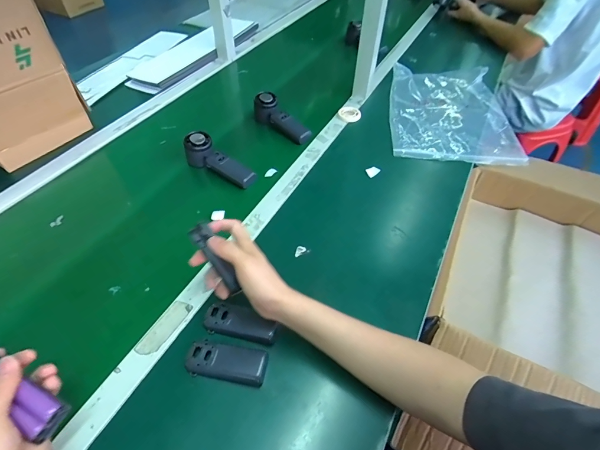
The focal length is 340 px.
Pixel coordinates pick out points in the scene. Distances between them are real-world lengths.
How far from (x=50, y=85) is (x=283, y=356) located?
26.55 inches

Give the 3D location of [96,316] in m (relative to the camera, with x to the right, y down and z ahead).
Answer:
(-0.351, 0.158, 0.580)

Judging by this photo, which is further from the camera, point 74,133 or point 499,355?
point 74,133

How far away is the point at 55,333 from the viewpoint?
0.548 meters

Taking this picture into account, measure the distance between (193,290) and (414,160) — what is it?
53.2 cm

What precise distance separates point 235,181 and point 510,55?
3.496ft

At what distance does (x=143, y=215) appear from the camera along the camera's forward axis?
2.058 ft

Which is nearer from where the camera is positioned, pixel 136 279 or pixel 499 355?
pixel 499 355

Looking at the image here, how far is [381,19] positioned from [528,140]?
1095 millimetres

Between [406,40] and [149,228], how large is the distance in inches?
35.15

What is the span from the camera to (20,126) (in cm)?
65.0

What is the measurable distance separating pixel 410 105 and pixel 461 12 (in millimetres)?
613

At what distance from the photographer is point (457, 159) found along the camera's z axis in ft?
2.387

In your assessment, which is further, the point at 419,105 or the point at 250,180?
the point at 419,105

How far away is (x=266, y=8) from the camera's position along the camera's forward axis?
129.6cm

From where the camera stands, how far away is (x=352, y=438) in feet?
1.316

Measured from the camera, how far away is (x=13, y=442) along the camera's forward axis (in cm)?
30.8

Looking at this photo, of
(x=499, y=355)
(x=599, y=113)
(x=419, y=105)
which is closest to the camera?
(x=499, y=355)

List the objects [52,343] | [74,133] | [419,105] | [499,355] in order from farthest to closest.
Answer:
1. [419,105]
2. [74,133]
3. [52,343]
4. [499,355]

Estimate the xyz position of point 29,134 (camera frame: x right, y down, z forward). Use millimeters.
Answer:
(-539, -181, 670)

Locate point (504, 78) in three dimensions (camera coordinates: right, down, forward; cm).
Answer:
(76.7, -55.0, 126.0)

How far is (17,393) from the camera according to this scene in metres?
0.333

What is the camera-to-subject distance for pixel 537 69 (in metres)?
1.176
